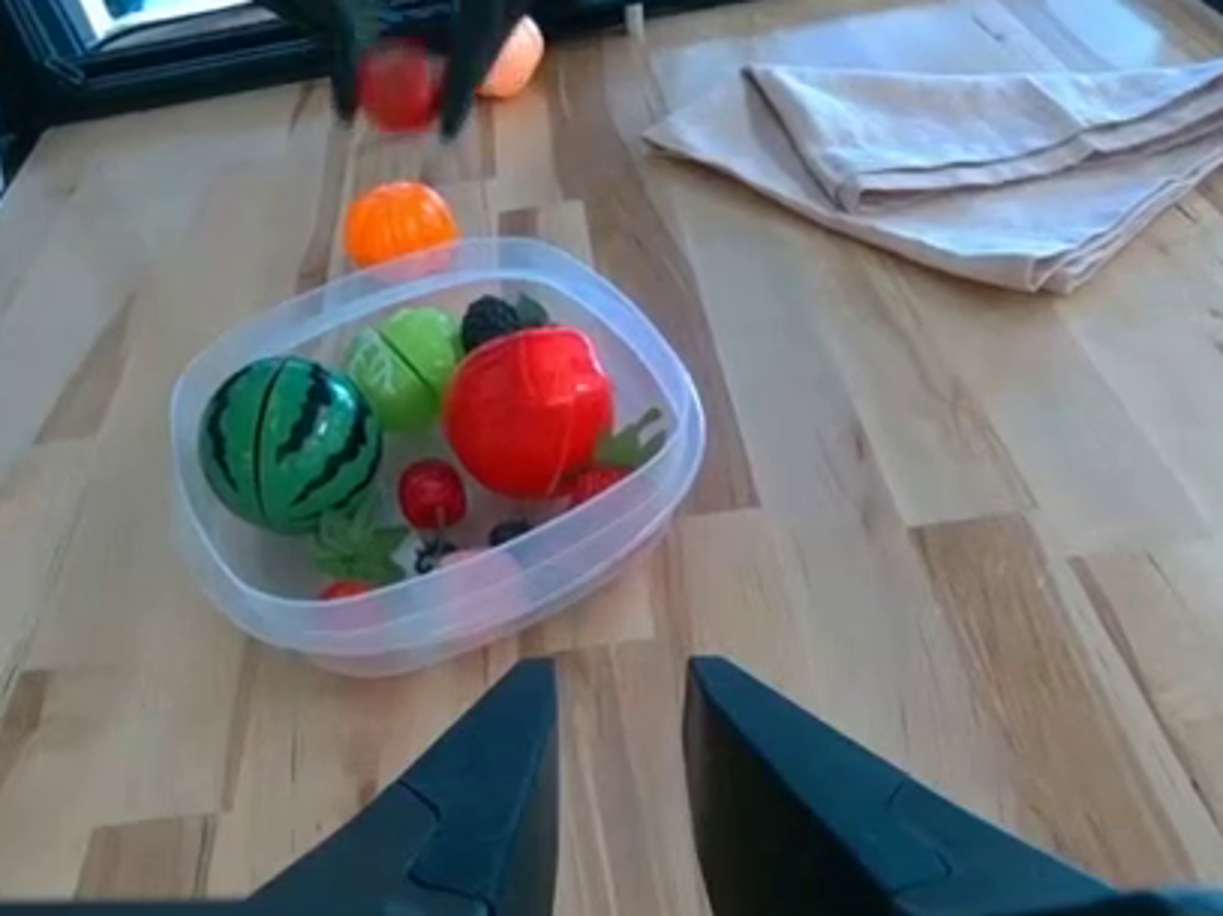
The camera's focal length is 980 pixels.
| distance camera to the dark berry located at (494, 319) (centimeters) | 33 |
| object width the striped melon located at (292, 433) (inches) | 2 |
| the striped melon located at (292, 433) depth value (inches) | 12 |
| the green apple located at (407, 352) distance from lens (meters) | 0.33 |
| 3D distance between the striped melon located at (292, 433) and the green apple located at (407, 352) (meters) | 0.05 |
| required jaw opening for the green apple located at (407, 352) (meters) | 0.04 |
